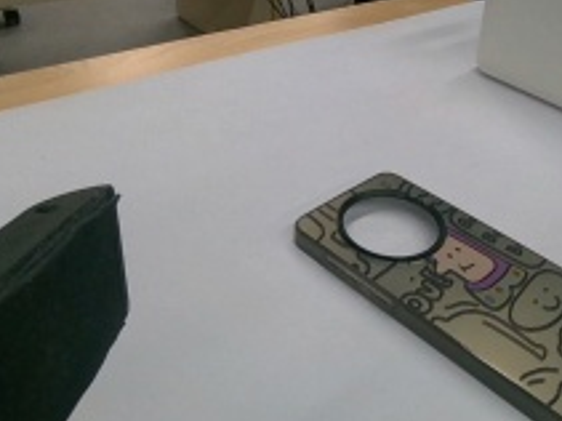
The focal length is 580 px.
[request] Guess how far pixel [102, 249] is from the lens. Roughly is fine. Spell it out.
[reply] Eight centimetres
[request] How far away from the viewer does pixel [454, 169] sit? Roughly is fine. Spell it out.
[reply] Thirty-five centimetres
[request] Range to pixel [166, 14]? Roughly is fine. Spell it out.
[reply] Two hundred seventeen centimetres
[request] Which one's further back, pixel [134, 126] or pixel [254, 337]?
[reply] Pixel [134, 126]
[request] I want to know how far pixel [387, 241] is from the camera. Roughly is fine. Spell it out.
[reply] Thirty centimetres
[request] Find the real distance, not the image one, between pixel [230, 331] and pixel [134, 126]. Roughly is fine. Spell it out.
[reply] Eighteen centimetres
